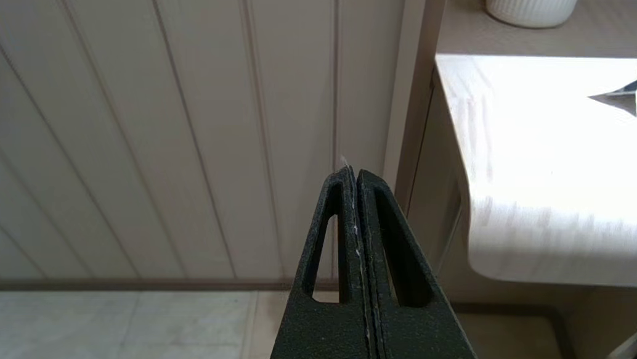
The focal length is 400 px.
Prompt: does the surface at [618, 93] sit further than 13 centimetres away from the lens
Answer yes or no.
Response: yes

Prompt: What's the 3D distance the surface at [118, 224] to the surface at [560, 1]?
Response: about 75.1 centimetres

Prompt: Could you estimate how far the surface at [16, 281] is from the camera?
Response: about 90.0 centimetres

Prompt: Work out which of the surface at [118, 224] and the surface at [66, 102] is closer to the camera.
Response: the surface at [66, 102]

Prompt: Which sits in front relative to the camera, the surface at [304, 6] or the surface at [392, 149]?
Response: the surface at [304, 6]

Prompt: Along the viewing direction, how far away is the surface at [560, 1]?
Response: about 37.5 centimetres

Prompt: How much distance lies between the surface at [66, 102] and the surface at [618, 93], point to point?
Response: about 66.2 centimetres

